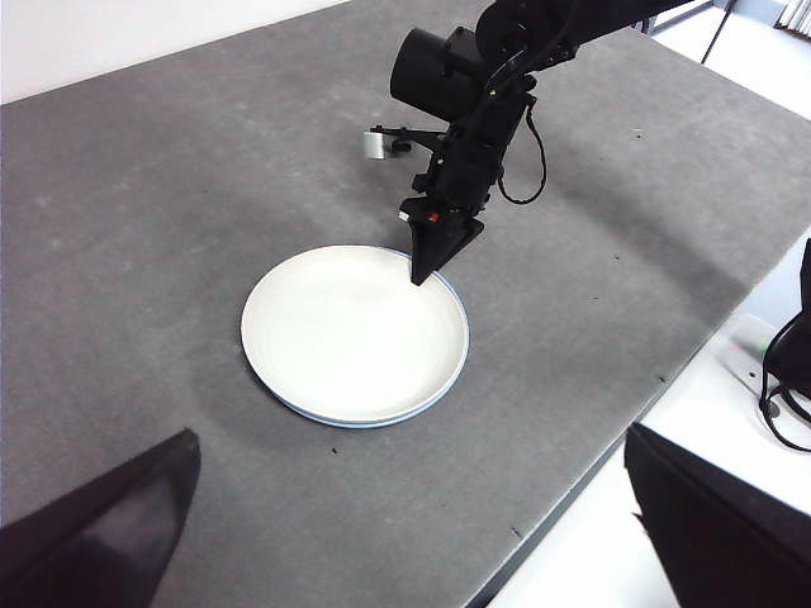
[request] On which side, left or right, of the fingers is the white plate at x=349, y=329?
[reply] Left.
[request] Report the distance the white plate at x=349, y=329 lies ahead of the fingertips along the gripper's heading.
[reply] 0.403 m.
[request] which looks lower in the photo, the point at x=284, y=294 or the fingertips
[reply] The fingertips.
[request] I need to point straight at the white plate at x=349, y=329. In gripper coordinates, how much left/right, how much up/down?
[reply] 0.065 m left; 0.145 m down.
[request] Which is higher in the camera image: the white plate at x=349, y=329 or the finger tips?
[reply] The white plate at x=349, y=329.
